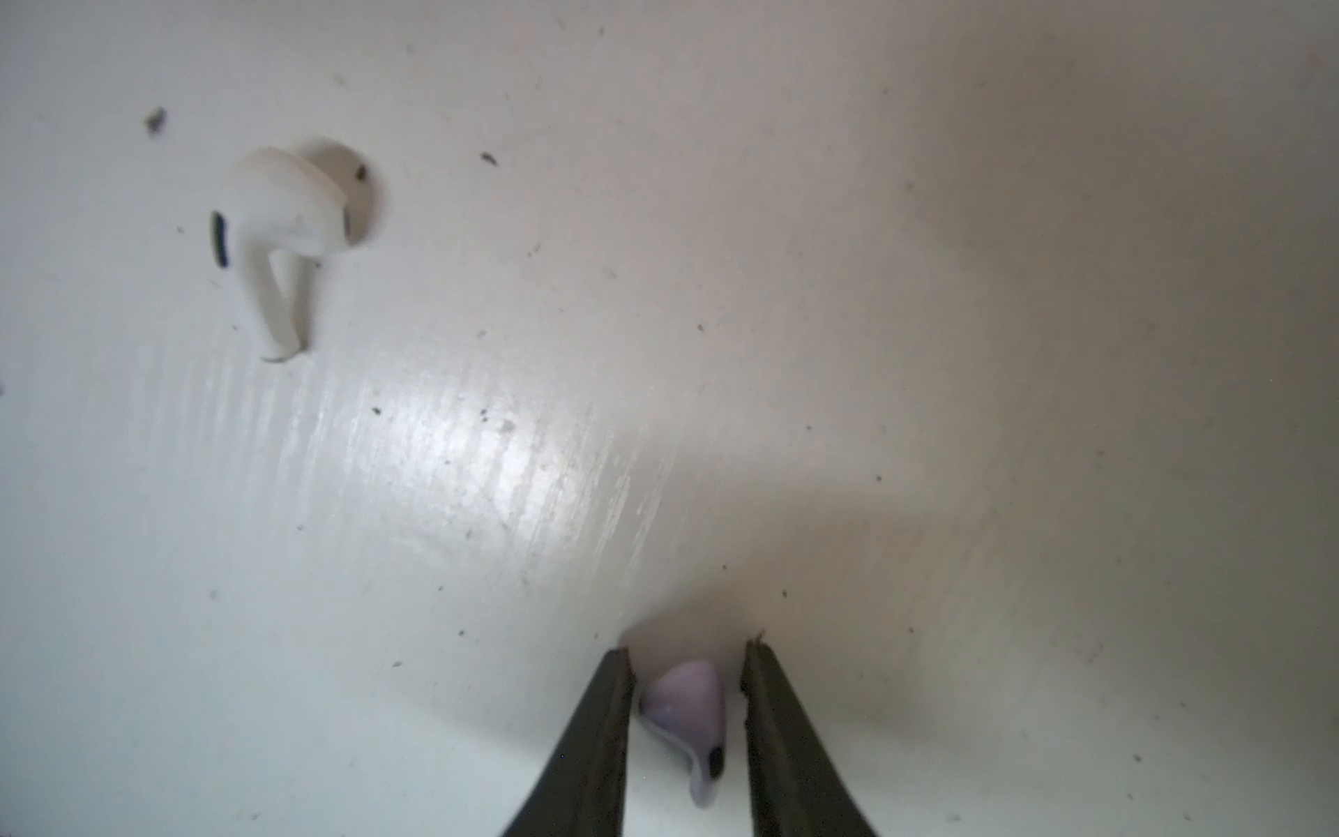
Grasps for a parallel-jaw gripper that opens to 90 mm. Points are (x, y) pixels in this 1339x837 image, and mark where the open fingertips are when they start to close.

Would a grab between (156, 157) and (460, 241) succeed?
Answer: Yes

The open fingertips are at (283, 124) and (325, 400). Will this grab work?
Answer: No

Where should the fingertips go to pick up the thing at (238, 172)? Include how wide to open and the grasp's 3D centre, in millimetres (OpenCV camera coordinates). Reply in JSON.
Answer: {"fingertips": [[191, 204], [405, 307]], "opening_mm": 37, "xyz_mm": [-65, -24, 79]}

